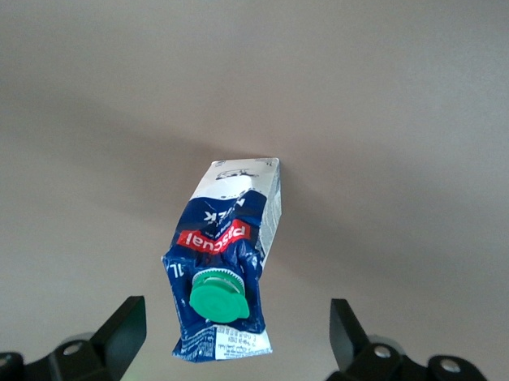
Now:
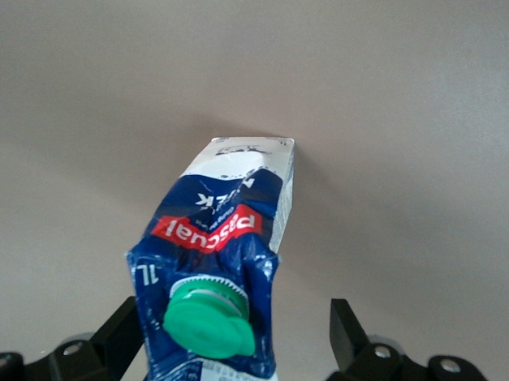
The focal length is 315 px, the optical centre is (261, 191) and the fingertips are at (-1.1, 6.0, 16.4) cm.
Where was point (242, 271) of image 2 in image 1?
[238, 264]
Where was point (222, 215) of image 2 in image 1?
[223, 227]
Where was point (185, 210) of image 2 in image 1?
[197, 225]
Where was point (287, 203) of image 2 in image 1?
[277, 211]
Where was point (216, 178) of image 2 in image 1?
[217, 199]
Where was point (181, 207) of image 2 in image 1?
[194, 223]
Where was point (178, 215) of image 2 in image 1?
[192, 229]
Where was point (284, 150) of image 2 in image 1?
[269, 170]
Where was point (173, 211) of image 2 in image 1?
[189, 227]
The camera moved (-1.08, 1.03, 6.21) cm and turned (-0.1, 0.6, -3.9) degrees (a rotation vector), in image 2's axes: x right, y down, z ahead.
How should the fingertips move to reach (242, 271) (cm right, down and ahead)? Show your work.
In image 1: (238, 264)
Lens distortion: small
Corrected for the turn = (238, 264) rotated by (0.1, -0.6, 3.9) degrees = (230, 262)
Disparity in x = 230 − 242 = -12 px
Pixels from centre = 230 − 261 = -31 px
Depth = (focal length × move right − pixels from centre × move ahead) ÷ disparity = (315 × (-1.08) − (-31) × 6.21) ÷ (-12) = (-340.2 − (-192.51)) ÷ (-12) = -147.69 ÷ (-12) = 12.3 cm
Right of the camera = (x − centre x) × depth ÷ focal length = (242 − 261) × 12.3 ÷ 315 = -0.7 cm
Down from the camera = (y − centre y) × depth ÷ focal length = (271 − 191) × 12.3 ÷ 315 = 3.1 cm
Offset = (right, down, depth) − fingertips = (-0.7, 3.1, 12.3) − (-1.1, 6.0, 16.4) = (0.4, -2.9, -4.1) cm
Between the fingers? no
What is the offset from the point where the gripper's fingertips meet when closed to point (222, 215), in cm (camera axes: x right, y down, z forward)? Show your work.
In image 1: (223, 227)
Lens distortion: small
Corrected for the turn = (223, 227) rotated by (0.1, -0.6, 3.9) degrees = (217, 224)
Disparity in y = 224 − 215 = 9 px, too small to triangulate
Depth by eye ≈ 14.6 cm
Right of the camera = (x − centre x) × depth ÷ focal length = (222 − 261) × 14.6 ÷ 315 = -1.8 cm
Down from the camera = (y − centre y) × depth ÷ focal length = (215 − 191) × 14.6 ÷ 315 = 1.1 cm
Offset = (right, down, depth) − fingertips = (-1.8, 1.1, 14.6) − (-1.1, 6.0, 16.4) = (-0.7, -4.9, -1.8) cm
Between the fingers? no
